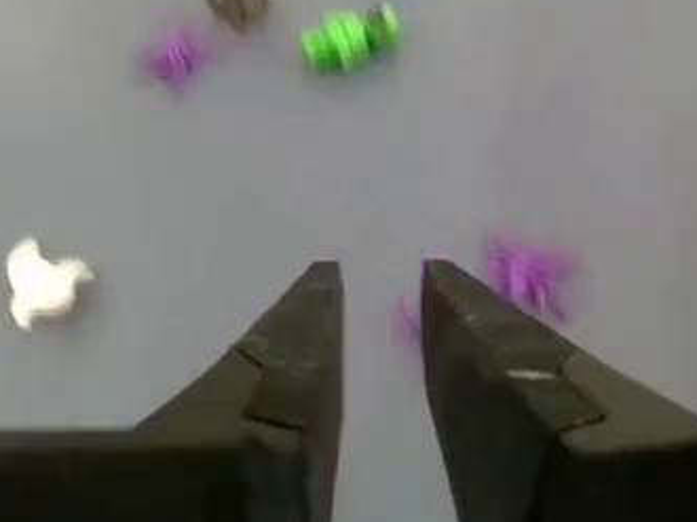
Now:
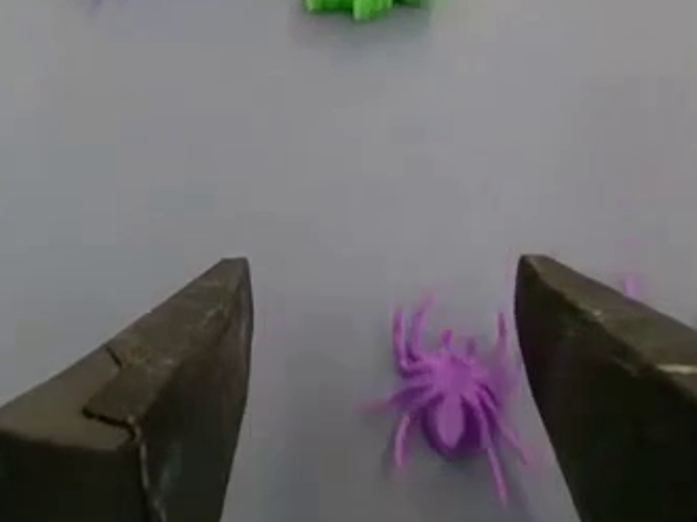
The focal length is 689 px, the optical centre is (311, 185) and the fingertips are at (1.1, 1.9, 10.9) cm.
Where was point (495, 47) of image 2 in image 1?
[446, 72]
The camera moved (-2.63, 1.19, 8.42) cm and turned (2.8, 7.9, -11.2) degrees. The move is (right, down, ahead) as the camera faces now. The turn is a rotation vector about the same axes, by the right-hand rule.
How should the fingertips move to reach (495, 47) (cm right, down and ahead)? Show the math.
Match in image 1: (446, 72)
Lens distortion: small
Without the rotation = (446, 72) rotated by (-2.8, -7.9, 11.2) degrees = (365, 126)
Disparity in x = 365 - 495 = -130 px
Pixels from centre = 365 - 311 = 54 px
Depth = (focal length * move right - pixels from centre * move ahead) / disparity = (689 * (-2.63) - 54 * 8.42) / (-130) = (-1812.07 - 454.68) / (-130) = -2266.75 / (-130) = 17.4 cm
Right of the camera = (x - centre x) * depth / focal length = (495 - 311) * 17.4 / 689 = 4.6 cm
Down from the camera = (y - centre y) * depth / focal length = (47 - 185) * 17.4 / 689 = -3.5 cm
From the fingertips = (right, down, depth) - fingertips = (4.6, -3.5, 17.4) - (1.1, 1.9, 10.9) = (3.5, -5.4, 6.5) cm
Between the fingers? no
